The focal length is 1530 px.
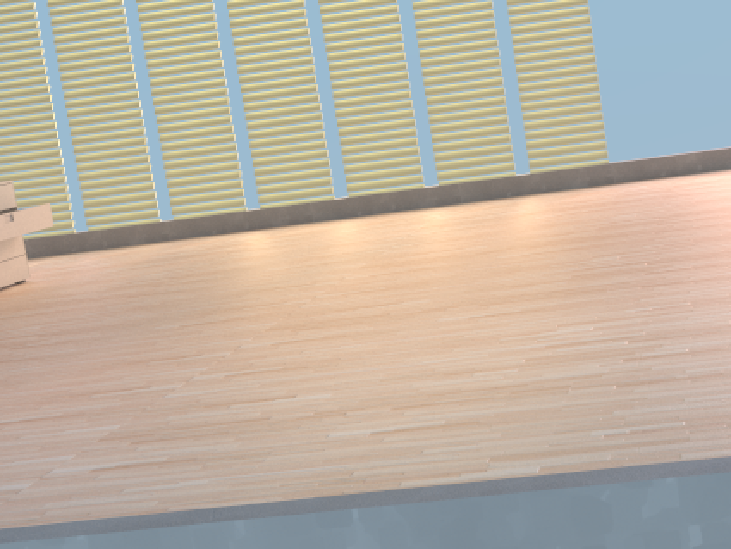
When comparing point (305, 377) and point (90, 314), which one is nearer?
point (305, 377)

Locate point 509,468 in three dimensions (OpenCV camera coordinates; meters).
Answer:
(0.31, 0.42, 3.28)

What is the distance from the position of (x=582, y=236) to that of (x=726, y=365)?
3457 millimetres

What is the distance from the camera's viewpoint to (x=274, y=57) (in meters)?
10.6

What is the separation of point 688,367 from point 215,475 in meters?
1.29

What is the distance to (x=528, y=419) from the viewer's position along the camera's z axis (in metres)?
3.72

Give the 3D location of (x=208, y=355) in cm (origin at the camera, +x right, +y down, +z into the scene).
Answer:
(-55, 29, 549)

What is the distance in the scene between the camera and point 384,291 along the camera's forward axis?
6.48m

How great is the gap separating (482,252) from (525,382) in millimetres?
3246

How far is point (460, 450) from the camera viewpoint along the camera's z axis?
11.6 feet

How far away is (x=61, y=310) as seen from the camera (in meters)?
7.58

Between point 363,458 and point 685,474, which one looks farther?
point 363,458

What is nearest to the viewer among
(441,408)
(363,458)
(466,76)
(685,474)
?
(685,474)

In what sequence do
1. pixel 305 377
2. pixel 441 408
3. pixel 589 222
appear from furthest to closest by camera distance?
pixel 589 222, pixel 305 377, pixel 441 408

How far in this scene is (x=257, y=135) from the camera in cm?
1069

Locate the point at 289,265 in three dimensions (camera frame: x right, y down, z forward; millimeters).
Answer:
(-392, -44, 8060)

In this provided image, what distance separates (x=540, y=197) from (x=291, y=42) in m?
2.06

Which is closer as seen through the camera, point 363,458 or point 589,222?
point 363,458

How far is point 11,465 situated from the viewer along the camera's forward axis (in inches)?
163

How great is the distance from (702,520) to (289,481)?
1.22 metres

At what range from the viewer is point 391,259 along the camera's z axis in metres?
7.67

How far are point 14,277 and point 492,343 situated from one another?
5018 mm

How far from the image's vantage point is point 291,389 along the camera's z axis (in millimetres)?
4591
